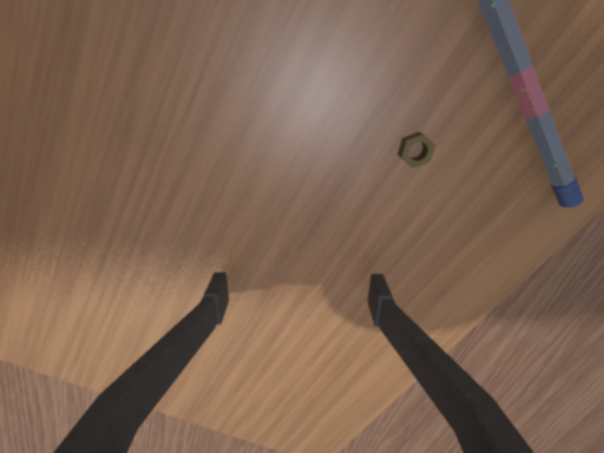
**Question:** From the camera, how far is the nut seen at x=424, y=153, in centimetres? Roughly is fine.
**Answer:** 13 cm.

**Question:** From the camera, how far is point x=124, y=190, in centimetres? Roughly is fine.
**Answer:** 14 cm.

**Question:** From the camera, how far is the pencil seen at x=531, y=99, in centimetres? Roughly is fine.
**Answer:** 12 cm.

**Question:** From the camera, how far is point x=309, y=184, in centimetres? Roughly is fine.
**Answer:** 14 cm.

